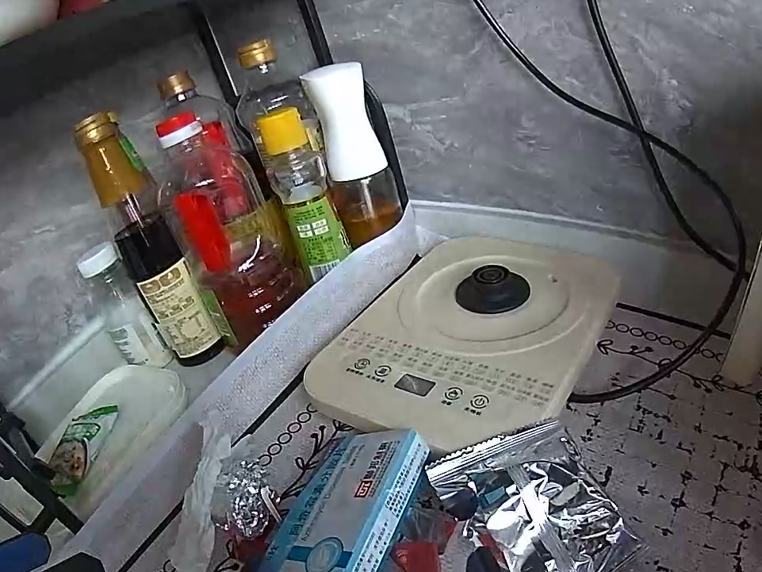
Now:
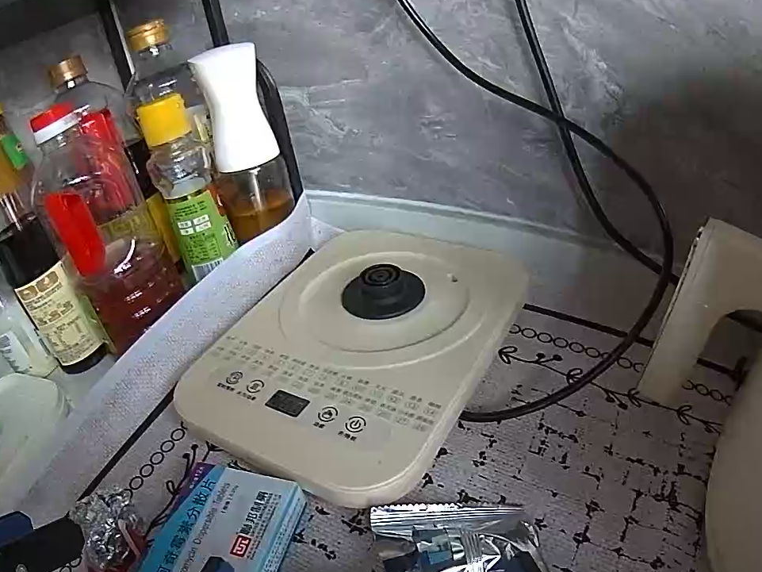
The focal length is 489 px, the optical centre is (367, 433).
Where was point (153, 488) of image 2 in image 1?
[282, 464]
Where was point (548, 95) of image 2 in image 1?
[628, 110]
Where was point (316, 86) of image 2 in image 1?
[418, 103]
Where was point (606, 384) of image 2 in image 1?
[692, 372]
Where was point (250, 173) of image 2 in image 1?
[362, 182]
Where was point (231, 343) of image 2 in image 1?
[355, 334]
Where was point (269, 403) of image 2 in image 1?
[397, 385]
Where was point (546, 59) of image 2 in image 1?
[625, 77]
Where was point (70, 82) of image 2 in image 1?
[181, 95]
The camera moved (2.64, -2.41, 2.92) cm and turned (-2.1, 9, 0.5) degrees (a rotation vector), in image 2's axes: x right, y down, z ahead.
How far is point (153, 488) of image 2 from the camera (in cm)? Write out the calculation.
In image 1: (282, 464)
Lens distortion: too large to triangulate
Depth by eye: about 28.3 cm
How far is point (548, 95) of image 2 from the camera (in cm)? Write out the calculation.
In image 1: (628, 110)
Lens distortion: too large to triangulate
Depth by eye: about 23.3 cm
